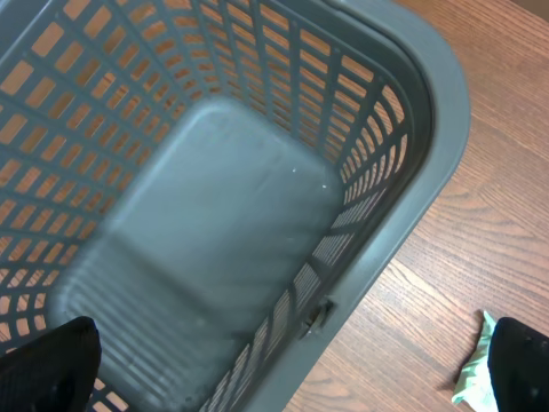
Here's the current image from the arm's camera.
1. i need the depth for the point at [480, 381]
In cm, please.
Somewhere near 41.8 cm.
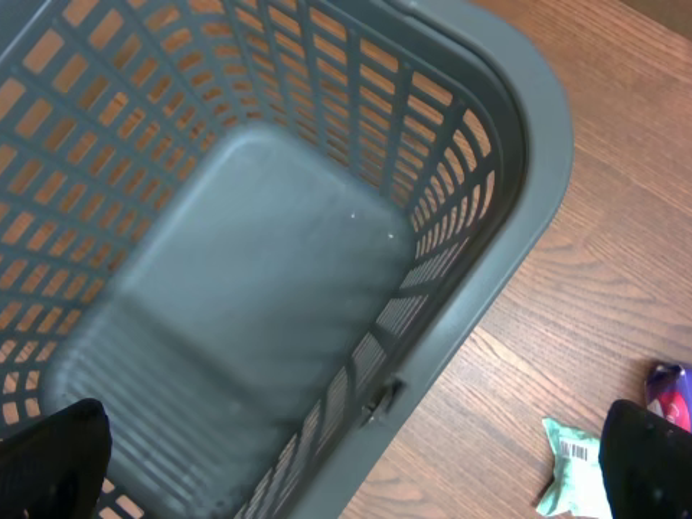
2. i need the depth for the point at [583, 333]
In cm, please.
Somewhere near 45.2 cm.
